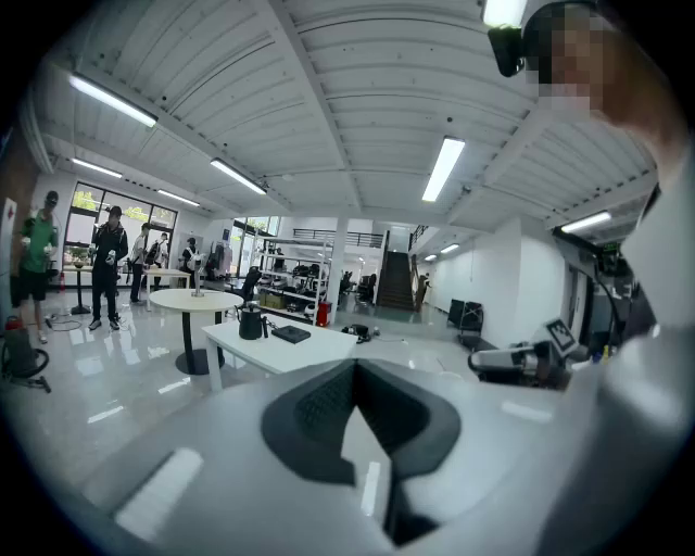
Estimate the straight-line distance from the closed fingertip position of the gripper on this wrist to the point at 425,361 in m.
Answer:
2.871

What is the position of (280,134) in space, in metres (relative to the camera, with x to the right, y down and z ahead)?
(-0.922, -1.850, 1.595)

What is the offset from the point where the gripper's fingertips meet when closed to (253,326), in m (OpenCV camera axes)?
(-0.527, 0.198, 0.654)

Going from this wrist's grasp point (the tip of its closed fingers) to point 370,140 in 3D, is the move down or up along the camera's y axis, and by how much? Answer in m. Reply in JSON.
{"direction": "up", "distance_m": 1.746}

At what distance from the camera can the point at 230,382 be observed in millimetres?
1262

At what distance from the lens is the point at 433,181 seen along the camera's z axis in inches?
67.30

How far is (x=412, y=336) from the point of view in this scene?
3447 mm

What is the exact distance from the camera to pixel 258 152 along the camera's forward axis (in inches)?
75.79

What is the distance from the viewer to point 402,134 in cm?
147.3

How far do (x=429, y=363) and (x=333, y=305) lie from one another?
7.740 feet

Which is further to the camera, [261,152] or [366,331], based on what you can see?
[366,331]

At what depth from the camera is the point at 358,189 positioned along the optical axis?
294.5 centimetres

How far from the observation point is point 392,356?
247.8 centimetres

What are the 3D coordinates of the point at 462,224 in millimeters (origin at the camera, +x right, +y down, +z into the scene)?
(2485, -1237, 3237)

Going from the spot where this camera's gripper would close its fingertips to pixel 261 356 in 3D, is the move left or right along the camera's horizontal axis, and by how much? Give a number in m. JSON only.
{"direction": "left", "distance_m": 0.416}

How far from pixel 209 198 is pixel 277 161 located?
2577mm

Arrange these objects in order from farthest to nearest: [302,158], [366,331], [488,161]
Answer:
[366,331]
[302,158]
[488,161]

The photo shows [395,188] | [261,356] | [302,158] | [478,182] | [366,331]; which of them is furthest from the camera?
[366,331]

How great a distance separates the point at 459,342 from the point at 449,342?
0.284m

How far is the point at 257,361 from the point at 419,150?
8.411 feet

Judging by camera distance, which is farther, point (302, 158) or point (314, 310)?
point (314, 310)

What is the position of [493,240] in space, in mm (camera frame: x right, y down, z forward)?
(3404, -920, 3206)

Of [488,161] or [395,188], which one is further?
[395,188]

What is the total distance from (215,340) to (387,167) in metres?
2.768

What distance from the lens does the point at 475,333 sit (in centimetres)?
336.9

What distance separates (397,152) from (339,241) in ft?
7.656

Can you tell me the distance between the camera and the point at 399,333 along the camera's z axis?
3550 mm
